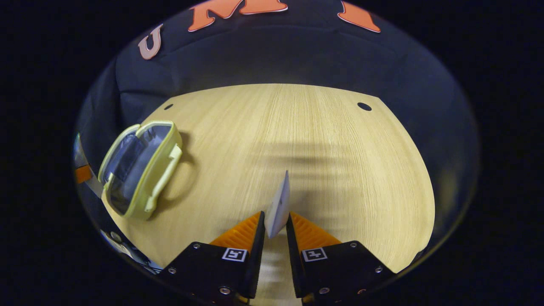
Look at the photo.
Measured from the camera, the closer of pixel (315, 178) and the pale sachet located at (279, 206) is the pale sachet located at (279, 206).
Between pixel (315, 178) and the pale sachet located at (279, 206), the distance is 14 cm.
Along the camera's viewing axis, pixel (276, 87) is 48 cm out.
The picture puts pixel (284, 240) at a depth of 16 cm.
